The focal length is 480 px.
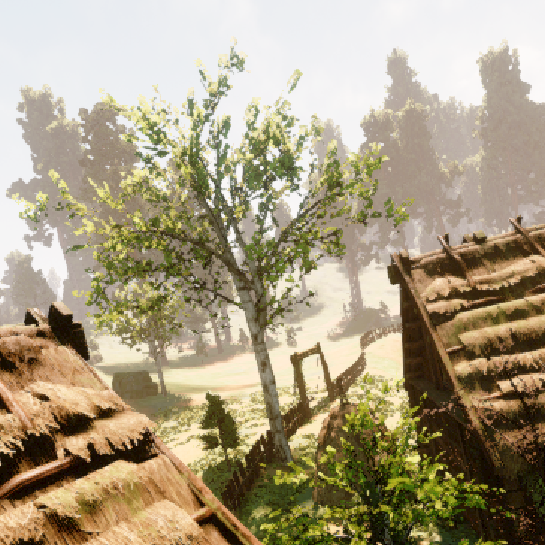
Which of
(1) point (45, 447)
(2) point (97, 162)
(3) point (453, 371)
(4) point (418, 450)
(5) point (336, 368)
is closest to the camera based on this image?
(1) point (45, 447)

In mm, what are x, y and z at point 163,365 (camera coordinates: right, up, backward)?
(-16077, -13942, -68092)

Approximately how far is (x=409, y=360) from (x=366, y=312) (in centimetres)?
6271

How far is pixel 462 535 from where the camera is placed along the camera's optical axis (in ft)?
41.8

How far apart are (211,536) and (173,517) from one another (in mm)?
556

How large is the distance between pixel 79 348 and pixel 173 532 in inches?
128

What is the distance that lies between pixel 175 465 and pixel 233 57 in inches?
665

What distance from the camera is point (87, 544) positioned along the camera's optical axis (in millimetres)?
3817

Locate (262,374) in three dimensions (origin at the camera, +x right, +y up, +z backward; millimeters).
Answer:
(-480, -4475, -20085)

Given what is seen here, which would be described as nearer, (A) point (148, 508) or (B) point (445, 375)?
(A) point (148, 508)

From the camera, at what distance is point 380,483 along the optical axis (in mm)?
8791

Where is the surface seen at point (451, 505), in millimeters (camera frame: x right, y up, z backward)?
(3277, -4314, -8442)

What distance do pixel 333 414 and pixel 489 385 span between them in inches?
255

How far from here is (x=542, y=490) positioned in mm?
9700

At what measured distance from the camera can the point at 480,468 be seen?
9971 millimetres

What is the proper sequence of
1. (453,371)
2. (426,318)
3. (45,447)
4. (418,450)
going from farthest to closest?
(418,450) > (426,318) > (453,371) > (45,447)

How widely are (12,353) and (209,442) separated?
17.5m

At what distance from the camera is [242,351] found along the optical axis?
78.5 m

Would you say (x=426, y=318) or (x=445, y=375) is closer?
(x=445, y=375)

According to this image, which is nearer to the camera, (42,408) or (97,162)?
(42,408)

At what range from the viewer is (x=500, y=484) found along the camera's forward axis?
9726mm

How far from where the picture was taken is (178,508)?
4529mm

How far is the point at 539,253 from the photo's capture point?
43.2ft
